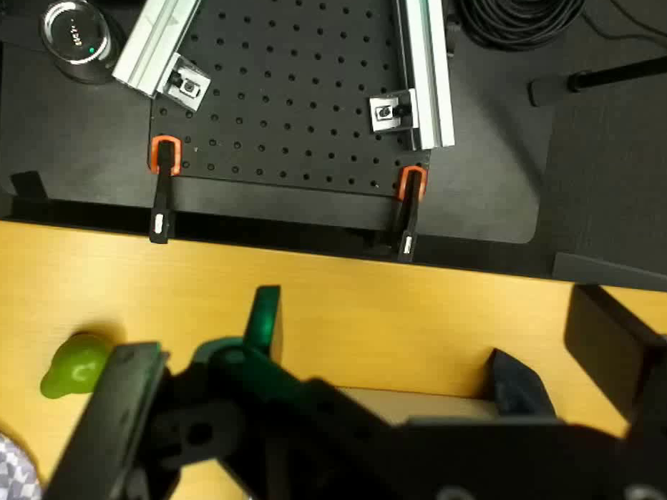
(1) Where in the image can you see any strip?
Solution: column 413, row 404
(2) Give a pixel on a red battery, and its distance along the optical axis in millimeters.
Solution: I'd need a view that shows the red battery, and this one doesn't.
